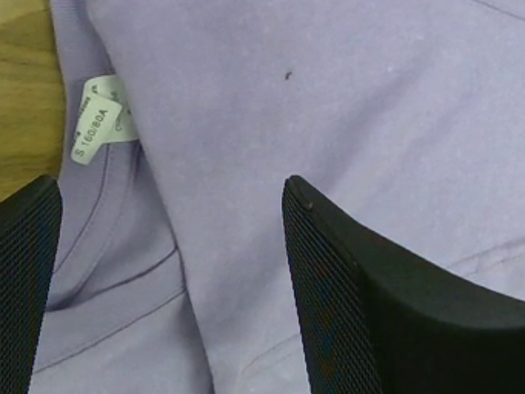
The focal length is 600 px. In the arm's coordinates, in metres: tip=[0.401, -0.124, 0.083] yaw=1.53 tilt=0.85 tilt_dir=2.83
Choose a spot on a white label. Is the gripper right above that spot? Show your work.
White label: at (100, 125)
Spot straight below the gripper: (119, 145)
Offset right in the image ≈ -0.006 m
Offset up in the image ≈ 0.008 m
Image right, in the arm's axes = (cos(yaw), sin(yaw)) = (cos(1.53), sin(1.53)) = (0.041, 0.999)
Image up, in the arm's axes = (-sin(yaw), cos(yaw)) = (-0.999, 0.041)
Move = offset right × image right + offset up × image up = -0.006 × (0.041, 0.999) + 0.008 × (-0.999, 0.041) = (-0.008, -0.006) m
Goal = tip + move = (0.401, -0.124) + (-0.008, -0.006) = (0.393, -0.130) m
Length of the move = √((-0.008)² + (-0.006)²) = 0.010 m
Lined up (within 0.02 m)? 0.010 < 0.02, so yes
